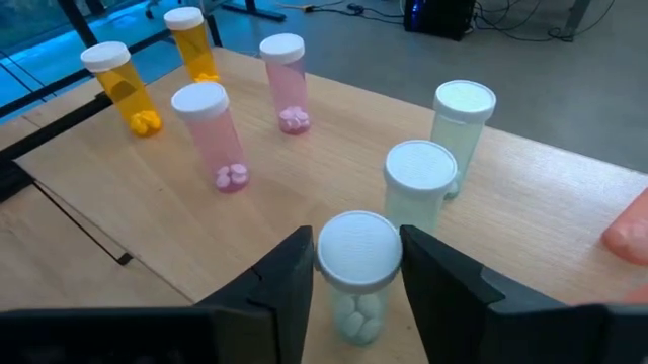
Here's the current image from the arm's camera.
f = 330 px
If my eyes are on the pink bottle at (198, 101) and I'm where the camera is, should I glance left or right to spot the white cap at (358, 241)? Right.
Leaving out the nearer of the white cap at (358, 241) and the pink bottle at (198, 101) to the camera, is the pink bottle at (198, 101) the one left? Yes.
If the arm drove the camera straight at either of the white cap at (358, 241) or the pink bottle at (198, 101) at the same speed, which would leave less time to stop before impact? The white cap.
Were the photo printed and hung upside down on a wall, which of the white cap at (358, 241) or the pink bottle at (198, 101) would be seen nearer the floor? The pink bottle.
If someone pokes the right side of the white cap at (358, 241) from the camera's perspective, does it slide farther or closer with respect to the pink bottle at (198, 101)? Closer.
